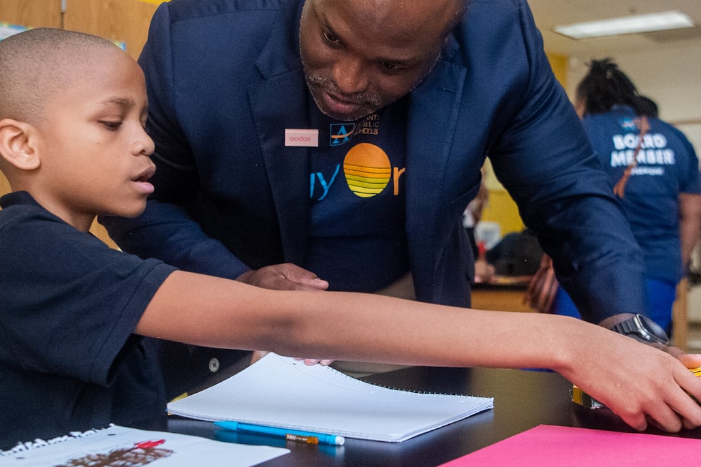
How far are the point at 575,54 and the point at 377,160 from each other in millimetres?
8634

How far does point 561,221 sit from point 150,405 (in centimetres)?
68

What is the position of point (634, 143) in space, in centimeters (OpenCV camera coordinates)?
(101, -32, 322)

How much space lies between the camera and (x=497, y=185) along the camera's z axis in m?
9.18

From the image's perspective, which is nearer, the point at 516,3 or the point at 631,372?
the point at 631,372

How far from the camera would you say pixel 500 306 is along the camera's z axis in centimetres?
381

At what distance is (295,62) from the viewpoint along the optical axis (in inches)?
53.5

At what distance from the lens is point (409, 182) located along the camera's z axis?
1.36 metres

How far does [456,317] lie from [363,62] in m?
0.42

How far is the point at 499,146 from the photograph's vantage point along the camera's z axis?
1.47 m

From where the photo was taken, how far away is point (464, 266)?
166cm

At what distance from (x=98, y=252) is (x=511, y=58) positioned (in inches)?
31.0

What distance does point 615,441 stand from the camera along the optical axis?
0.81 meters

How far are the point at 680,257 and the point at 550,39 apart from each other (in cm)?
585

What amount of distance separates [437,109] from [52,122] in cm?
58

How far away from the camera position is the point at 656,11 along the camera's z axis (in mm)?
7686

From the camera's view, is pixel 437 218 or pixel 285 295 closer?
pixel 285 295

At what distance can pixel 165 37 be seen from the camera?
53.7 inches

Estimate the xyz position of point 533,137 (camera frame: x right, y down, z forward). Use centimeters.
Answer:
(29, -15, 142)

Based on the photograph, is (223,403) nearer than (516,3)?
Yes

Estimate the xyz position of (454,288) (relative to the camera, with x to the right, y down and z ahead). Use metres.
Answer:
(0.18, 0.10, 1.60)

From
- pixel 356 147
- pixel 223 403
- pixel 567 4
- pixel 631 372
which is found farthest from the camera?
pixel 567 4

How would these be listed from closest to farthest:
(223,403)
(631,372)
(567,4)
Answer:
(631,372) < (223,403) < (567,4)
